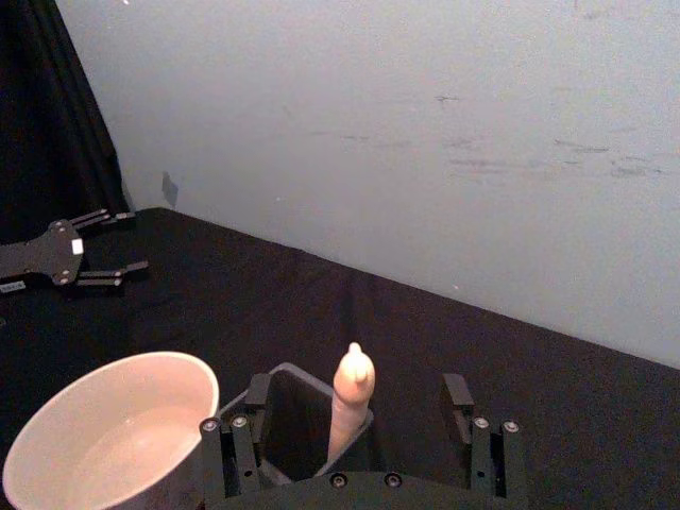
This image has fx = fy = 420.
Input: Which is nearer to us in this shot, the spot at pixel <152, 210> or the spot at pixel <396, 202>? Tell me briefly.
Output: Going with the spot at pixel <396, 202>.
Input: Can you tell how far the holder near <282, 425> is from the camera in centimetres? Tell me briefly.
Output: Roughly 23.8 cm from the viewpoint.
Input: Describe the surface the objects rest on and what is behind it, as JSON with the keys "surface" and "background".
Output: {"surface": "black cloth-like covering", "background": "plain light grey wall with a black curtain at the left"}
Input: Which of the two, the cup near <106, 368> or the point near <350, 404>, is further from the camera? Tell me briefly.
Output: It would be the cup.
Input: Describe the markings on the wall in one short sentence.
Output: The wall has scattered dark, mostly horizontal scuff marks, especially toward the right.
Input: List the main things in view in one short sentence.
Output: In view are a pale pinkish-white oval container, a dark angular container, a pale upright object with a rounded, knobbed top, and two black robot grippers.
